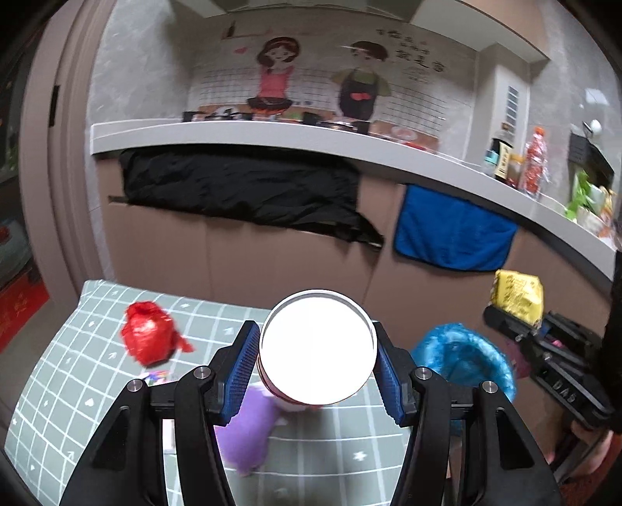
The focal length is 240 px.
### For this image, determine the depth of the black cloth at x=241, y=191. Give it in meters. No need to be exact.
Roughly 0.49 m from the viewpoint.

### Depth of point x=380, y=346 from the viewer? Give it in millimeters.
96 mm, roughly.

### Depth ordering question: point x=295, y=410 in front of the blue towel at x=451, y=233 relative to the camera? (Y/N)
Y

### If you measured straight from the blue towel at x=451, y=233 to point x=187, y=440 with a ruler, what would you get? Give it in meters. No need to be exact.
They're about 0.57 m apart.

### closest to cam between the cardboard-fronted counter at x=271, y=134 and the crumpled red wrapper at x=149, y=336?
The crumpled red wrapper, it seems.

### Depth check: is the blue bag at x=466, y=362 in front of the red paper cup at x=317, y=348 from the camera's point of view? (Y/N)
N

